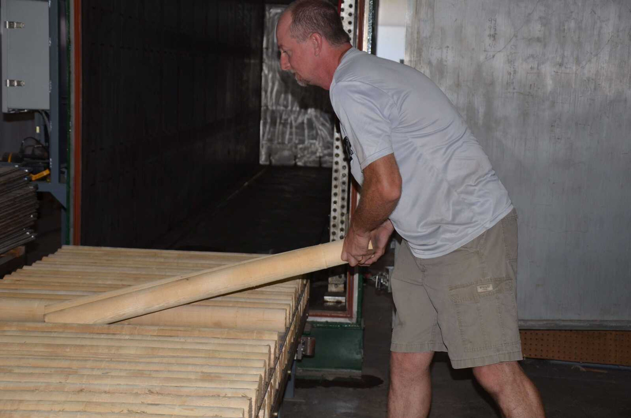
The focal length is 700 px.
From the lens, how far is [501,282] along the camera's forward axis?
2.89 metres

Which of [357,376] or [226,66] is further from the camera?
[226,66]

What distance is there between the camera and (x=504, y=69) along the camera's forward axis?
4.34m

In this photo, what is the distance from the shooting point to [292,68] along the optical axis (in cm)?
290

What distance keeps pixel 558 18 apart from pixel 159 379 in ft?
11.0

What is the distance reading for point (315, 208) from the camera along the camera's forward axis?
10.8 meters

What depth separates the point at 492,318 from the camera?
112 inches

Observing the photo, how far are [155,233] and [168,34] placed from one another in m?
2.19

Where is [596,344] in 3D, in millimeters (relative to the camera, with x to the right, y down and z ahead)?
(1980, 953, 4922)

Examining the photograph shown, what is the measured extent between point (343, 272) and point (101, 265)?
6.92 feet

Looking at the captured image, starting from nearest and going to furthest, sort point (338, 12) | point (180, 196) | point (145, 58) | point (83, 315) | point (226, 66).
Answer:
point (83, 315) → point (338, 12) → point (145, 58) → point (180, 196) → point (226, 66)

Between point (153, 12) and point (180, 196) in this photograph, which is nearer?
point (153, 12)

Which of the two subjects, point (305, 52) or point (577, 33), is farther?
point (577, 33)

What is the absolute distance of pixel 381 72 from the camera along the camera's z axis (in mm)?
2707

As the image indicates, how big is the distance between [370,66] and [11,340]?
168 centimetres

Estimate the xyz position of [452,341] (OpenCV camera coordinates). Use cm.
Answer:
(58, 55, 293)

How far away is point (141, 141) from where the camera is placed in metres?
6.84

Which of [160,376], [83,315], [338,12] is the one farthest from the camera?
[338,12]

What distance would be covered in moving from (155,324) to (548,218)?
2.74 m

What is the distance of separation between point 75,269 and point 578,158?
3110 mm

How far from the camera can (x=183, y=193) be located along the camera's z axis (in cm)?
880

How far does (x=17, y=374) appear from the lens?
2.26 m

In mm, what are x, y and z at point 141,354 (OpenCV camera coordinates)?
(-610, 512, 2451)
